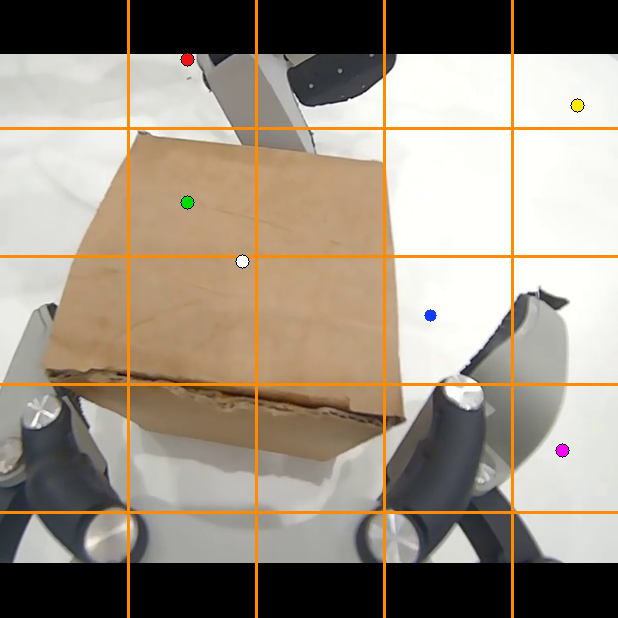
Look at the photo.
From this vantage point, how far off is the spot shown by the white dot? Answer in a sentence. The depth of the spot shown by the white dot is 9.1 cm.
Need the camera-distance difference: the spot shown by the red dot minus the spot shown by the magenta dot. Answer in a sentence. From the viewpoint, the spot shown by the red dot is farther than the spot shown by the magenta dot by approximately 9.8 cm.
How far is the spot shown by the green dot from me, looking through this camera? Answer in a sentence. The depth at the spot shown by the green dot is 9.7 cm.
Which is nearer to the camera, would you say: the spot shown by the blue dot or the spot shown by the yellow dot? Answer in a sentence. Looking at the spot shown by the blue dot and the spot shown by the yellow dot, what sits nearer the lens is the spot shown by the blue dot.
